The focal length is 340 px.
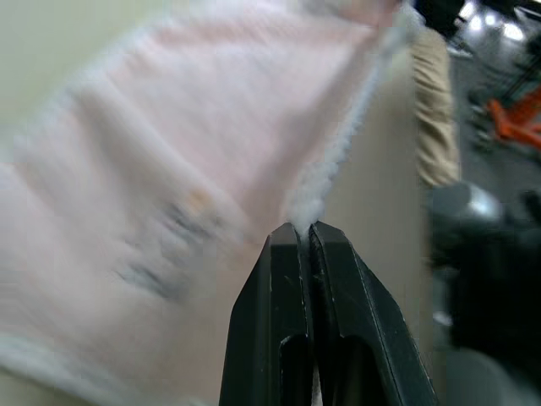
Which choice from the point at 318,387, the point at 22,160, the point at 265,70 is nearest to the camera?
the point at 318,387

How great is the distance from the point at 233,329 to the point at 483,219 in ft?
1.405

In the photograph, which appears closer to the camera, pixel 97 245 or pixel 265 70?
pixel 97 245

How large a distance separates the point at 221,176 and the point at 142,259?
6.7 cm

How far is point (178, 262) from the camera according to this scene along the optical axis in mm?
158

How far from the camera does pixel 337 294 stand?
6.4 centimetres

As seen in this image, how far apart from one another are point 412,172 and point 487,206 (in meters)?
0.227

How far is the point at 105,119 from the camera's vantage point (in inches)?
7.88

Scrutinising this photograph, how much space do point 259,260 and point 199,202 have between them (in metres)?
0.114

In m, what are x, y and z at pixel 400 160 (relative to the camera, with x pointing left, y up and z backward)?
(-0.100, 0.033, -0.256)

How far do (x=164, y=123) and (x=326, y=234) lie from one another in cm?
15.6

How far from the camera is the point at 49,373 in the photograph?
0.397 ft

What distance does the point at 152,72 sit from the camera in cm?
23.3

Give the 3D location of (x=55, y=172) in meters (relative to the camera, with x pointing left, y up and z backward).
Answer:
(0.111, 0.016, -0.172)

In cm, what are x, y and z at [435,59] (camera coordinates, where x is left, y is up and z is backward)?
(-50.4, 43.7, -100.2)

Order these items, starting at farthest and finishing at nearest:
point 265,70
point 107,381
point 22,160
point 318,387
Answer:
point 265,70 → point 22,160 → point 107,381 → point 318,387

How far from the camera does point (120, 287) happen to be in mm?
145

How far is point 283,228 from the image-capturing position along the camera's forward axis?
0.086 m

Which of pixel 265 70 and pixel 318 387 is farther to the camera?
pixel 265 70

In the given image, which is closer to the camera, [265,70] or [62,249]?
[62,249]

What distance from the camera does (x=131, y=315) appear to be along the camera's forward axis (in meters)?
0.139

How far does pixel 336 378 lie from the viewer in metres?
0.061
